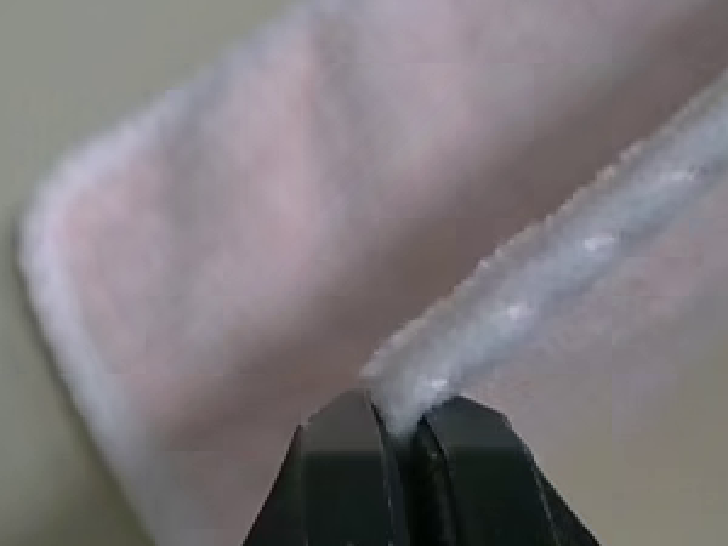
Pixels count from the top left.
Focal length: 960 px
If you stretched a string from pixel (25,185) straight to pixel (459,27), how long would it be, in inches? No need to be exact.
It's about 5in.
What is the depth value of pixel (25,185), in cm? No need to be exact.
Depth: 25cm.
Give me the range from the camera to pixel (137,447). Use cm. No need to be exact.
Somewhere near 21cm.
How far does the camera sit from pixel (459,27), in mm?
The depth is 254mm.
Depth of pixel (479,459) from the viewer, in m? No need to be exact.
About 0.08m from the camera.
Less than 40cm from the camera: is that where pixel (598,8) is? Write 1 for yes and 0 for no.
1
